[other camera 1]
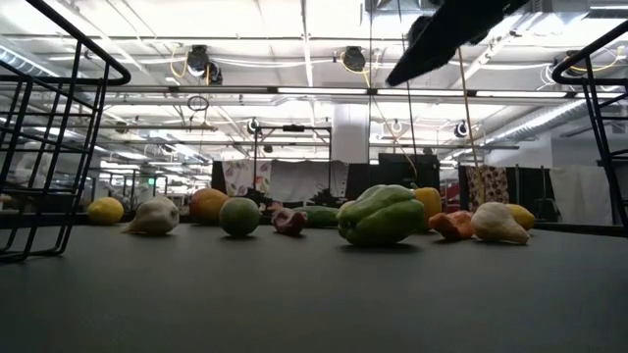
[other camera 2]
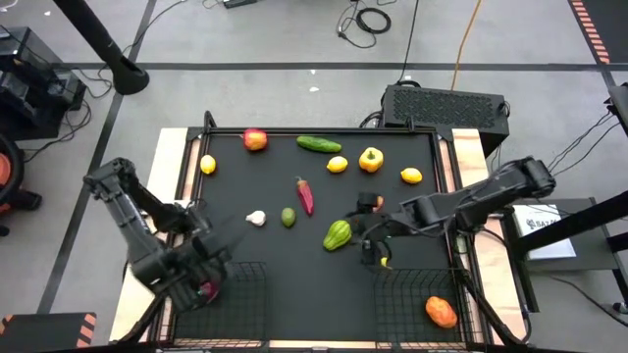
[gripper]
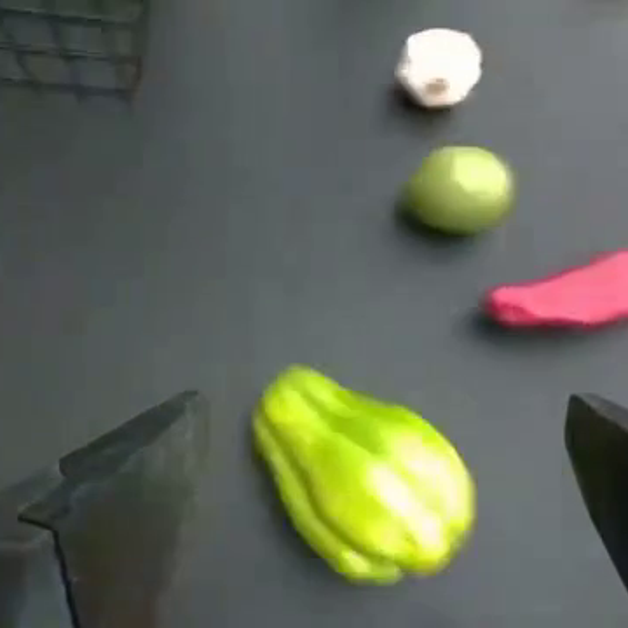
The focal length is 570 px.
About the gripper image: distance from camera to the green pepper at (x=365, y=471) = 21.7 cm.
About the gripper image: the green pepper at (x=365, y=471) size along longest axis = 10.3 cm.
